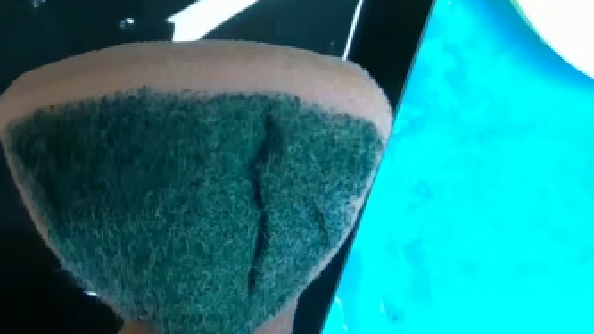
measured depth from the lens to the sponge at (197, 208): 71mm
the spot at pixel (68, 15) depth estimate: 203mm
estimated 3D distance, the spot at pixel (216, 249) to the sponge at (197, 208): 6mm
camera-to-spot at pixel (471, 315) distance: 292mm
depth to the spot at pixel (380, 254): 269mm
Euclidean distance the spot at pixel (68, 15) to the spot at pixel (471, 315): 226mm
